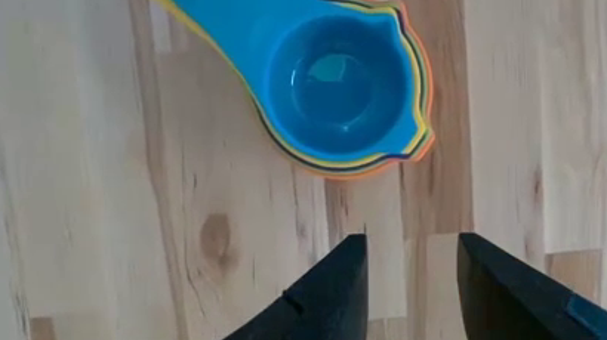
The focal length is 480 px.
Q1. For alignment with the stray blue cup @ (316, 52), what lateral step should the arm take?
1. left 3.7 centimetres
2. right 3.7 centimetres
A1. 1.

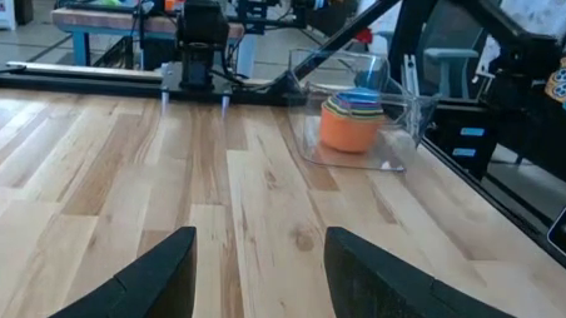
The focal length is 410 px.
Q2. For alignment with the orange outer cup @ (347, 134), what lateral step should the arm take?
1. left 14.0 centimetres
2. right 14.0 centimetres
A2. 2.

